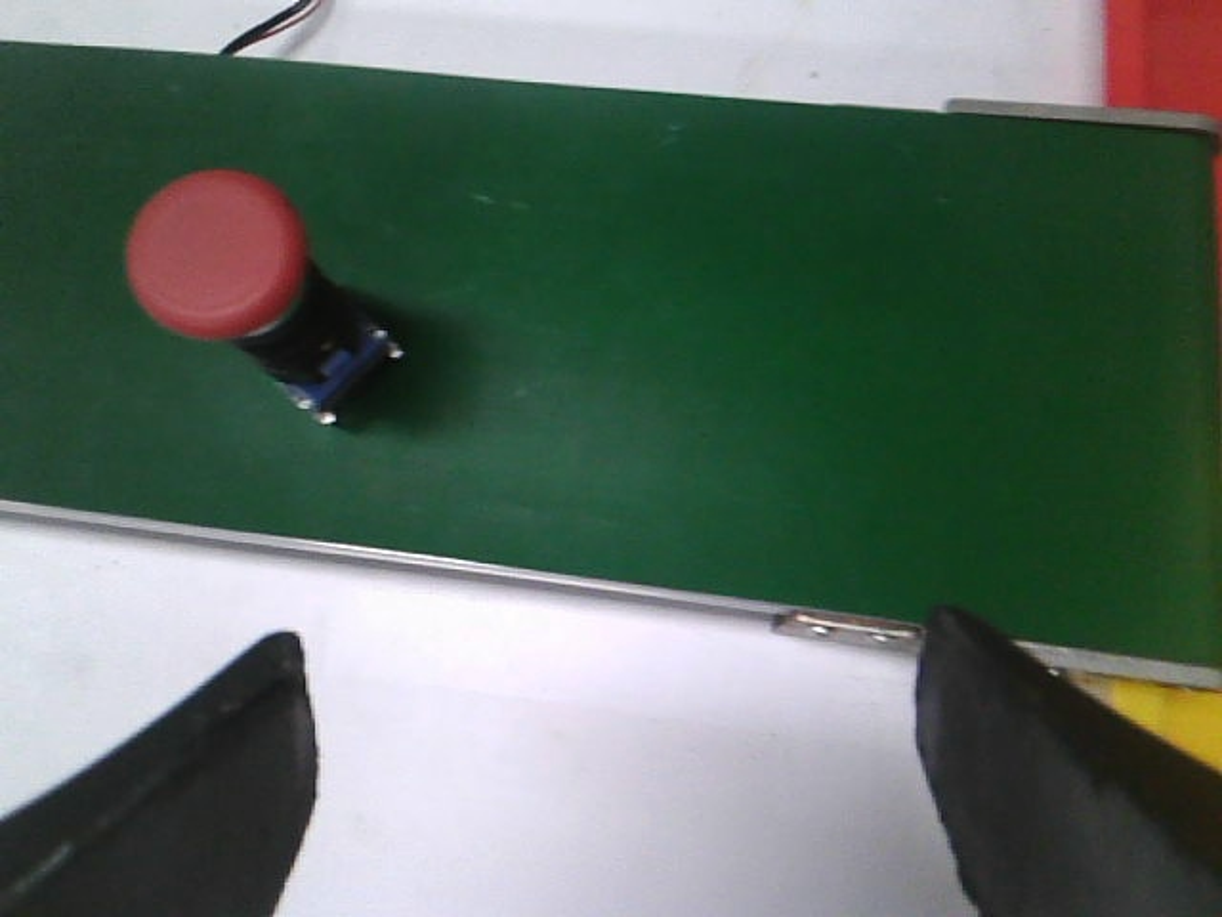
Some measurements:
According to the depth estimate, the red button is 19.7 centimetres from the camera.
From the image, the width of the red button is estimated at 3.7 centimetres.
